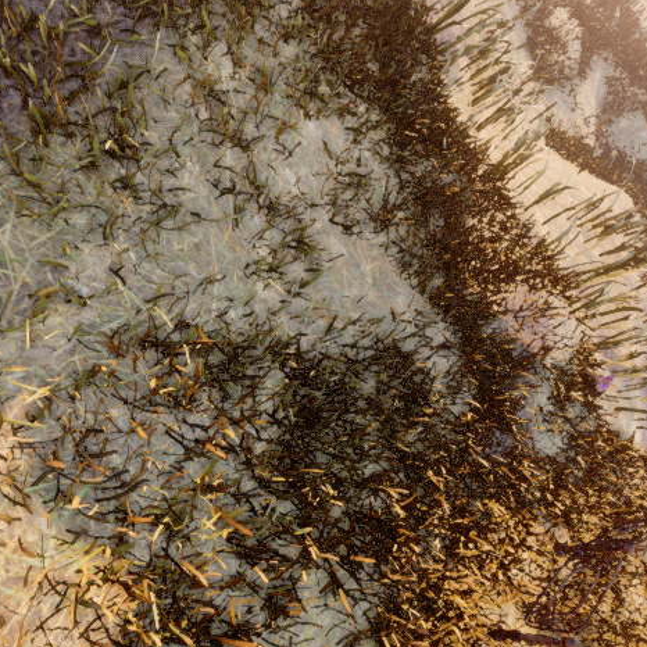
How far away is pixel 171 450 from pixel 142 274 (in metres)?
1.48

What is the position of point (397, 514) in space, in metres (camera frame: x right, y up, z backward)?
(0.89, -2.31, -5.21)

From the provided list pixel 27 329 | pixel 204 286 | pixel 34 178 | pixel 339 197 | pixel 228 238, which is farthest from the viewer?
pixel 339 197

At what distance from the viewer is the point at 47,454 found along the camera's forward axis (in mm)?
2828

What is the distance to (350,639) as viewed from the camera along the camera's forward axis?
414 centimetres

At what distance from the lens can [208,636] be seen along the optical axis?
110 inches

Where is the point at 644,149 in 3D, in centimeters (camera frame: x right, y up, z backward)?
(1223, 657, -1740)

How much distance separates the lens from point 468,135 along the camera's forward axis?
8802 millimetres

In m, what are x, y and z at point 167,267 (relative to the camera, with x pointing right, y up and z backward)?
(-1.38, 0.48, -3.96)

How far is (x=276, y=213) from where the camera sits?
492 cm

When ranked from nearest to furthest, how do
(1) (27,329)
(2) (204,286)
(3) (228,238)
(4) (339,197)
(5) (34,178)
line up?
(1) (27,329)
(5) (34,178)
(2) (204,286)
(3) (228,238)
(4) (339,197)

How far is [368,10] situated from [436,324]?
5209 mm

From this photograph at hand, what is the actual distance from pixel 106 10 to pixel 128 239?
2.42 metres

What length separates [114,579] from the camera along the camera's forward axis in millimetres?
2717

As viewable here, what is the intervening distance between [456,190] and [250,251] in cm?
442

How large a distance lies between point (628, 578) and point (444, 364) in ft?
19.1

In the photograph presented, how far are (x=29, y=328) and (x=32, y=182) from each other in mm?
1176

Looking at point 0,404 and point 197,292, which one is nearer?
point 0,404

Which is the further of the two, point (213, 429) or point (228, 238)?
point (228, 238)

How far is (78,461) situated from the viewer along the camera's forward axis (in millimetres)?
2925

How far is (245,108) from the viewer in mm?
4833

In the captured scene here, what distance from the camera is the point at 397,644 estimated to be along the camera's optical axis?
4.40 m

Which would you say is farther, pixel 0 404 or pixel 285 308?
pixel 285 308
